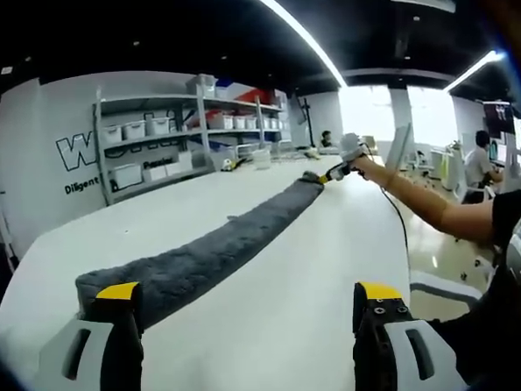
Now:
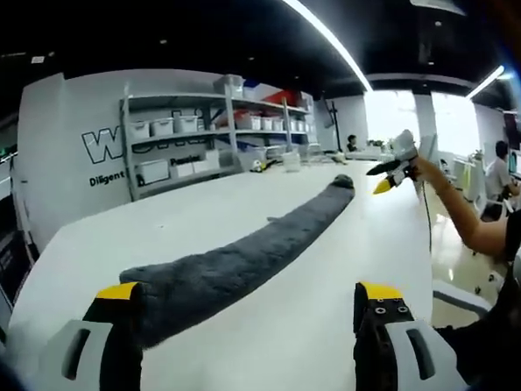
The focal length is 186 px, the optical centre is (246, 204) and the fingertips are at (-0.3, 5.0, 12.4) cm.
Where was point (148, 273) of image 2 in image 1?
[98, 278]
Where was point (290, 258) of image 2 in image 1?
[245, 257]
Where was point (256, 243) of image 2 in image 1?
[208, 244]
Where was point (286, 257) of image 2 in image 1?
[239, 257]
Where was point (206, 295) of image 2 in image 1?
[153, 299]
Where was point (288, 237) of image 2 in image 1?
[241, 236]
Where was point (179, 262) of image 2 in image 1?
[129, 266]
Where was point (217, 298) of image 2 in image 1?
[164, 302]
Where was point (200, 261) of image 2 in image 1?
[150, 264]
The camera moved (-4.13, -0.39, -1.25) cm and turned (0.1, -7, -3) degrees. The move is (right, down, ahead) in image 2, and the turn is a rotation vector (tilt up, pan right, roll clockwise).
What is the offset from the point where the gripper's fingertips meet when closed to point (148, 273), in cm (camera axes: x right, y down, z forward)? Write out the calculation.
Same point in image 1: (98, 278)
Lens distortion: too large to triangulate
Estimated depth: about 19.0 cm
Right of the camera: about -11.8 cm
Down from the camera: about 8.3 cm
From the fingertips = (right, down, depth) - fingertips = (-11.8, 8.3, 19.0) - (-0.3, 5.0, 12.4) = (-11.5, 3.3, 6.6) cm
If I closed now, would that point be between the fingertips? no
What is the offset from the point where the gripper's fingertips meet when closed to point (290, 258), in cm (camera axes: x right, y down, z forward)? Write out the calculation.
Same point in image 1: (245, 257)
Lens distortion: too large to triangulate
Estimated depth: about 27.1 cm
Right of the camera: about 6.6 cm
Down from the camera: about 8.2 cm
From the fingertips = (right, down, depth) - fingertips = (6.6, 8.2, 27.1) - (-0.3, 5.0, 12.4) = (6.9, 3.2, 14.7) cm
If I closed now, would that point be between the fingertips? no
